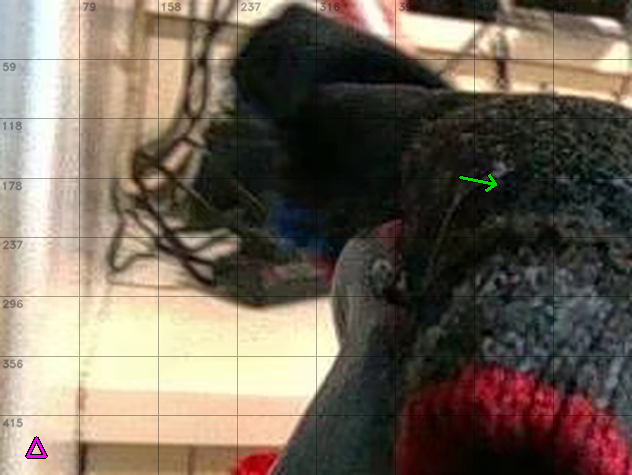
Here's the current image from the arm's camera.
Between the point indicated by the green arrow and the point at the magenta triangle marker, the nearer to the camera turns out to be the point indicated by the green arrow.
